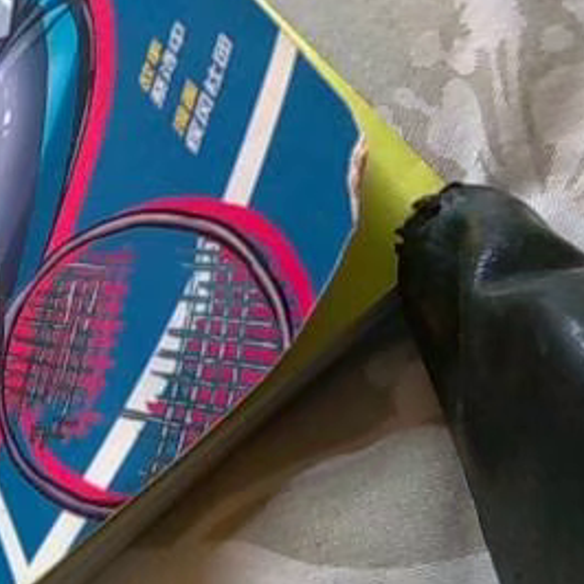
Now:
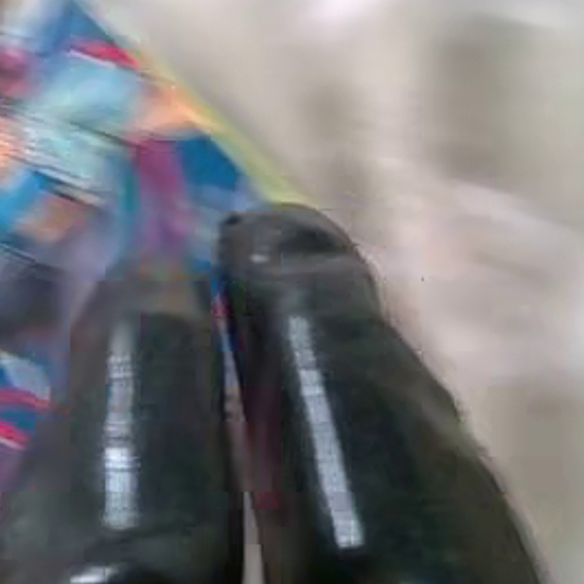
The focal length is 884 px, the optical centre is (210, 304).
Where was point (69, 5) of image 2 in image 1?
out of view
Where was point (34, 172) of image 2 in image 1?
out of view
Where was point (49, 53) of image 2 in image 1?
out of view
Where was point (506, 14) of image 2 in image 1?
out of view
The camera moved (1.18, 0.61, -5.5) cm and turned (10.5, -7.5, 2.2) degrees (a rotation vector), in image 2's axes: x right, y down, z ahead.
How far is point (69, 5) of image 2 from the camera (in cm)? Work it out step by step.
Match in image 1: out of view, so can't triangulate
Estimated depth ≈ 25.9 cm
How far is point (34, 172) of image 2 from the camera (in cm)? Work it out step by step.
Match in image 1: out of view, so can't triangulate
Estimated depth ≈ 23.0 cm
